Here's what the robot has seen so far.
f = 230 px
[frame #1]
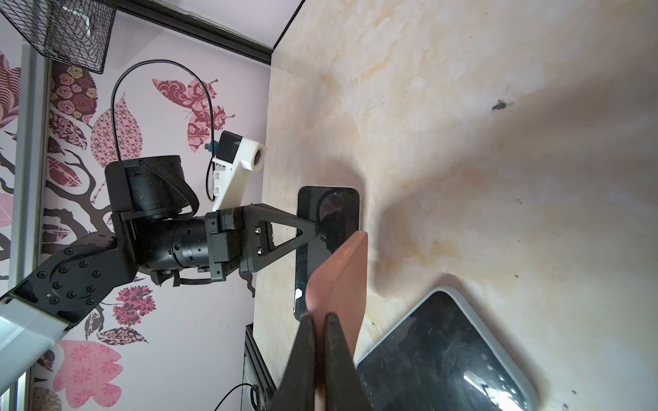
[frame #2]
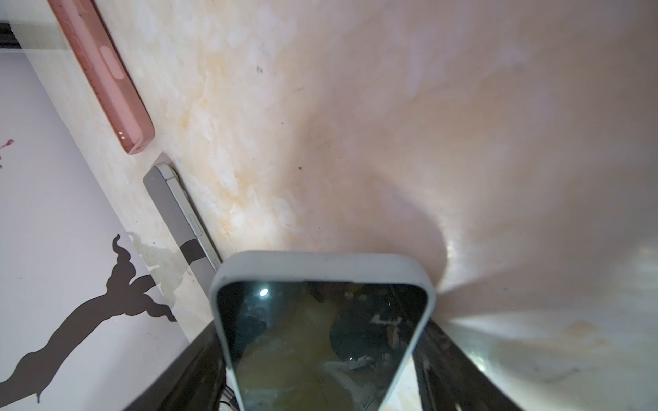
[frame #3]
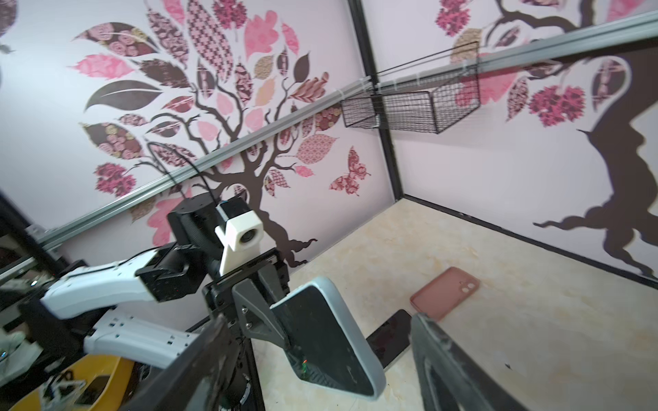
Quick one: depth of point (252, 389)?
It's about 0.509 m away.
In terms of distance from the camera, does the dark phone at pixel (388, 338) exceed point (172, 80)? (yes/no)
No
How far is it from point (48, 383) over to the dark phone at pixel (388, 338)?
Straight line: 0.987 m.
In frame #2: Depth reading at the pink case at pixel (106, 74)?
0.187 m from the camera.
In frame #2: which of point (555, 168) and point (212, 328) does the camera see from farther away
Farther: point (212, 328)
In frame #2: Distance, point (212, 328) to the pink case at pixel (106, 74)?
That's roughly 0.217 m.
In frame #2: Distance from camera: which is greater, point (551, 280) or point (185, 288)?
Point (185, 288), I'd say.
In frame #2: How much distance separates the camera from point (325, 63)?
I'd estimate 0.078 m.
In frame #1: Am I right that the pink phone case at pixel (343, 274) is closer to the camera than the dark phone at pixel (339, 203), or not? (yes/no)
Yes
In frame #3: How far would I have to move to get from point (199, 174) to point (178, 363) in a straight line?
Straight line: 0.623 m.
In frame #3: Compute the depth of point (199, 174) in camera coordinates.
It's roughly 0.616 m from the lens.
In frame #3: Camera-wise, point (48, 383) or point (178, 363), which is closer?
Point (178, 363) sits closer.
